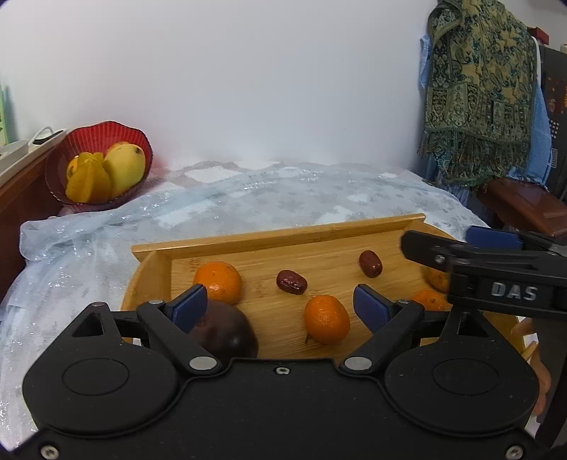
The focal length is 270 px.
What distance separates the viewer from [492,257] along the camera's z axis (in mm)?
84

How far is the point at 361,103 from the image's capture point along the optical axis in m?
0.59

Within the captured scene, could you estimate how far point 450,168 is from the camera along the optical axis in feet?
1.79

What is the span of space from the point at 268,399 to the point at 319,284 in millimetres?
207

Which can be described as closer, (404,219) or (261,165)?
(404,219)

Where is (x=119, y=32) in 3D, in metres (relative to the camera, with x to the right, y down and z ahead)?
(-0.338, -0.399, 0.361)

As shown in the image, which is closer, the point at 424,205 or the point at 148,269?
the point at 148,269

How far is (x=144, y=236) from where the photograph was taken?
0.30 meters

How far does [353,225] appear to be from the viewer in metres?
0.31

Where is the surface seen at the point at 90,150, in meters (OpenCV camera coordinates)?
(-0.384, -0.146, 0.415)

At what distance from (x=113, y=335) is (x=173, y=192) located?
1.136 feet

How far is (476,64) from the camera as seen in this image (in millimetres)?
448

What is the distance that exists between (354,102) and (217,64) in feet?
1.10

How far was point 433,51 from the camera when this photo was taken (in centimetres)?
49.8

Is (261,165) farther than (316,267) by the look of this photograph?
Yes

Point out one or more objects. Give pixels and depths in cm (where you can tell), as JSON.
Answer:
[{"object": "wooden tray", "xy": [269, 239], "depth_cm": 28.0}, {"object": "brown chair", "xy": [525, 202]}, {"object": "patterned shawl", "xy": [482, 88], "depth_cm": 51.0}, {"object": "dark purple fruit", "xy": [227, 331], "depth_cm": 15.4}, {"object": "red basket", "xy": [101, 136], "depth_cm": 42.2}]

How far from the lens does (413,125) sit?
0.65 meters

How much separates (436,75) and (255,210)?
609 mm
